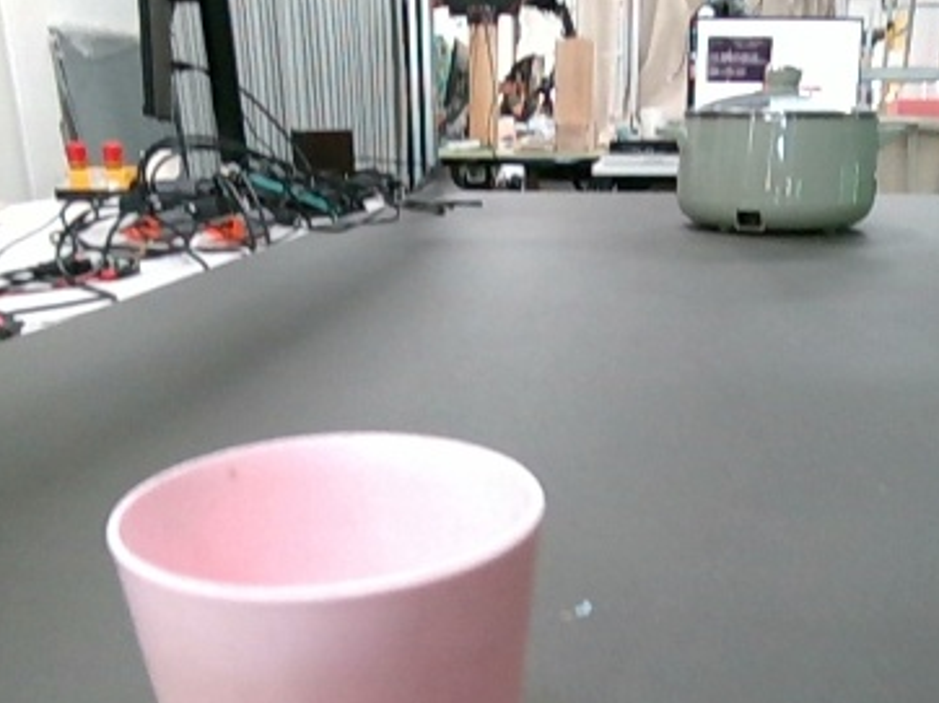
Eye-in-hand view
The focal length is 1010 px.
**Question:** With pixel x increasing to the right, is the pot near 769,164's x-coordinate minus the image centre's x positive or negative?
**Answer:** positive

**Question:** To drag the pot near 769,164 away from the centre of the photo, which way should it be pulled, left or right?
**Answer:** right

